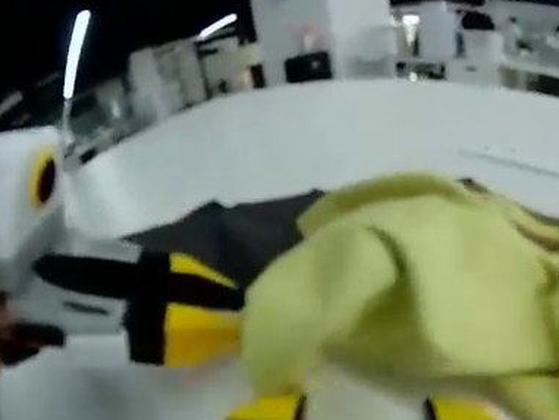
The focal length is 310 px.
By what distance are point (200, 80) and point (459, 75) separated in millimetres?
5214

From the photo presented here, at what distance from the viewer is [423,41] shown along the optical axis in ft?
6.227

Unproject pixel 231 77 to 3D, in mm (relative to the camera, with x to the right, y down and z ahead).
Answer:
(-1054, -2572, 5587)

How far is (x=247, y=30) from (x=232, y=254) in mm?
3317

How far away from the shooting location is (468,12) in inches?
113.63

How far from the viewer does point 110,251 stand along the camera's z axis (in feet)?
0.573

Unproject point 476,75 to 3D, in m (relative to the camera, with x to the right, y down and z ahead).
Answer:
(1.286, -1.016, 1.700)

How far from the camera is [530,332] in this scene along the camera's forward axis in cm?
9.1

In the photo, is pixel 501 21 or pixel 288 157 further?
pixel 501 21

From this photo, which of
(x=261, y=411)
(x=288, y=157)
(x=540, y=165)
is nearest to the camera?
(x=261, y=411)

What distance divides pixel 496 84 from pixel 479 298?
2245 millimetres

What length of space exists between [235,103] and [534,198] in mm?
1167

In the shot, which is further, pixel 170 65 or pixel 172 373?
pixel 170 65

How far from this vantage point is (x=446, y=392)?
10.0cm

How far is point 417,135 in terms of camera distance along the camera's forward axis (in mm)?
394

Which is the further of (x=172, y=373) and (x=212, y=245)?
(x=212, y=245)

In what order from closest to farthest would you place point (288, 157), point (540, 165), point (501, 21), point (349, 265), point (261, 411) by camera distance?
point (261, 411)
point (349, 265)
point (540, 165)
point (288, 157)
point (501, 21)

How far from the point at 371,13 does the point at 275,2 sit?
36.60 inches

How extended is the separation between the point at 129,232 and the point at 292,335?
32.0 cm

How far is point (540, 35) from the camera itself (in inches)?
136.12

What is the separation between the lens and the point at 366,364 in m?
0.118

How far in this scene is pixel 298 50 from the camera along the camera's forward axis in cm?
259.9

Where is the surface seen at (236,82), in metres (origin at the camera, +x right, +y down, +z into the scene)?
(-0.919, -2.426, 5.559)
